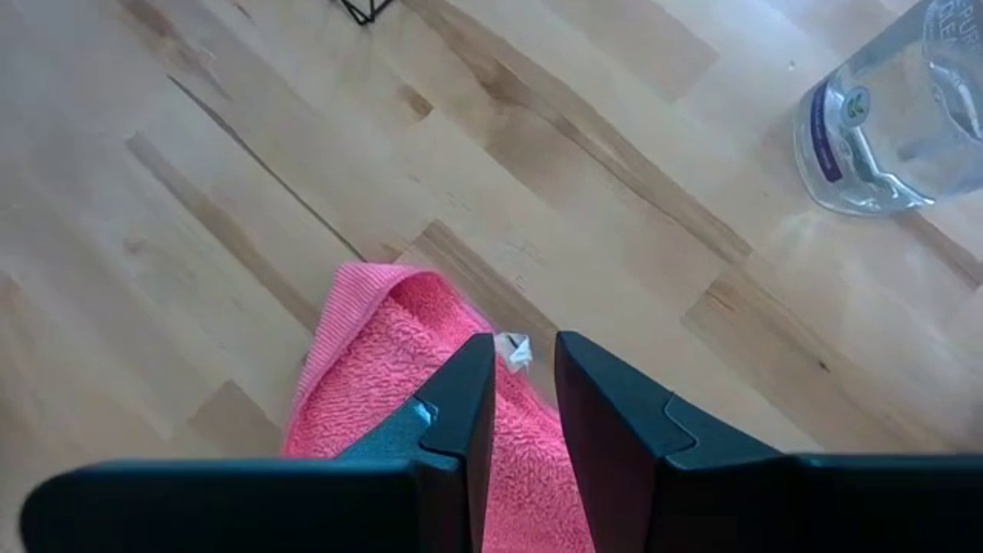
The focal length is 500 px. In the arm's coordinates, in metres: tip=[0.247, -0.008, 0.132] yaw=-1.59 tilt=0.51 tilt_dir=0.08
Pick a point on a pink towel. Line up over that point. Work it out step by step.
Pink towel: at (369, 374)
Spot straight below the gripper: (526, 352)
Error right in the picture ~ -0.071 m
Error up in the picture ~ -0.009 m
Picture right, in the arm's axes = (cos(yaw), sin(yaw)) = (cos(-1.59), sin(-1.59)) = (-0.019, -1.000)
Picture up, in the arm's axes = (-sin(yaw), cos(yaw)) = (1.000, -0.019)
Move = error right * picture right + error up * picture up = -0.071 * (-0.019, -1.000) + (-0.009) * (1.000, -0.019) = (-0.008, 0.071) m
Target = tip + move = (0.247, -0.008) + (-0.008, 0.071) = (0.239, 0.063) m
Length of the move = sqrt((-0.008)**2 + 0.071**2) = 0.071 m
Lined up to begin with (within 0.02 m)? 0.071 >= 0.02, so no
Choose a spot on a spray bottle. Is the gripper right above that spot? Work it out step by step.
Spray bottle: at (899, 108)
Spot straight below the gripper: (526, 352)
Error right in the picture ~ 0.156 m
Error up in the picture ~ 0.100 m
Picture right, in the arm's axes = (cos(yaw), sin(yaw)) = (cos(-1.59), sin(-1.59)) = (-0.019, -1.000)
Picture up, in the arm's axes = (-sin(yaw), cos(yaw)) = (1.000, -0.019)
Move = error right * picture right + error up * picture up = 0.156 * (-0.019, -1.000) + 0.100 * (1.000, -0.019) = (0.097, -0.158) m
Target = tip + move = (0.247, -0.008) + (0.097, -0.158) = (0.344, -0.166) m
Length of the move = sqrt(0.097**2 + (-0.158)**2) = 0.185 m
Lined up (within 0.02 m)? 0.185 >= 0.02, so no
